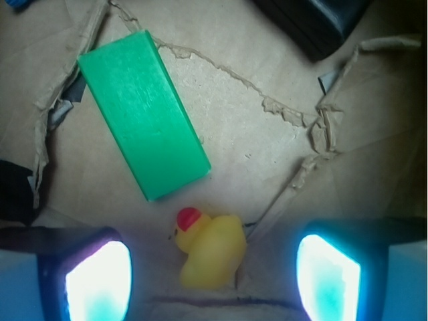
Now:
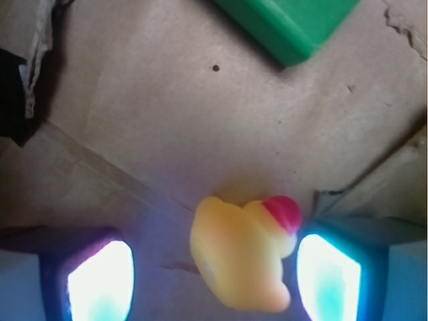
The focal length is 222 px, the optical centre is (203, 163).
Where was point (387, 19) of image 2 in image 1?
[264, 107]
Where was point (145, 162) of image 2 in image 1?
[121, 225]
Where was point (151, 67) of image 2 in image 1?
[117, 163]
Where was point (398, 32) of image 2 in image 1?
[273, 113]
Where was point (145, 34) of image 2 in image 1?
[110, 143]
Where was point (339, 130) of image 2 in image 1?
[245, 183]
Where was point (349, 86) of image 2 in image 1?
[246, 155]
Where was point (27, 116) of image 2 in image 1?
[34, 207]
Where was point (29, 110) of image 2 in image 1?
[36, 203]
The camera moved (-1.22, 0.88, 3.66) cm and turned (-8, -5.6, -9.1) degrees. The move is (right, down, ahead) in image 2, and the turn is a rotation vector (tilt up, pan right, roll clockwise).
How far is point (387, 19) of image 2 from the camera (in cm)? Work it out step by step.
Match in image 1: (264, 107)
Lens distortion: too large to triangulate
Depth: about 5.7 cm
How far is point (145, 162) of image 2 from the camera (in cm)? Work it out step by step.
Match in image 1: (121, 225)
Lens distortion: small
Without the rotation = (121, 225) rotated by (8, 5.6, 9.1) degrees = (141, 180)
Shift in y = 180 - 162 = 18 px
Pixels from centre = 180 - 163 = 17 px
Depth = (focal length * move down - pixels from centre * move ahead) / shift = (222 * 0.88 - 17 * 3.66) / 18 = (195.36 - 62.22) / 18 = 133.14 / 18 = 7.4 cm
